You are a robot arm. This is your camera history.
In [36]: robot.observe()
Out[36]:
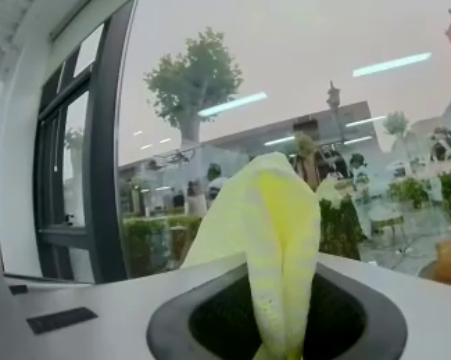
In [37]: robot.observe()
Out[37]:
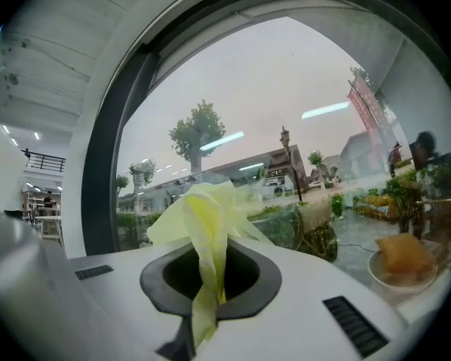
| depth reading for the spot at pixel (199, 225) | 93 mm. |
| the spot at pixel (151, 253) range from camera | 85 mm. |
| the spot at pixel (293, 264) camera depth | 82 mm. |
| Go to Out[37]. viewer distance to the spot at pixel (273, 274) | 77 mm. |
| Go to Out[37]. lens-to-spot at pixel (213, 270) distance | 90 mm. |
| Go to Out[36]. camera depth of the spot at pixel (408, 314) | 60 mm. |
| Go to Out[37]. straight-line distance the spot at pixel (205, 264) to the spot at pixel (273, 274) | 59 mm. |
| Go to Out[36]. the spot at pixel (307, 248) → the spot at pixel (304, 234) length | 7 mm. |
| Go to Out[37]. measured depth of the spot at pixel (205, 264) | 89 mm. |
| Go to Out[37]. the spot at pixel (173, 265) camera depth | 83 mm. |
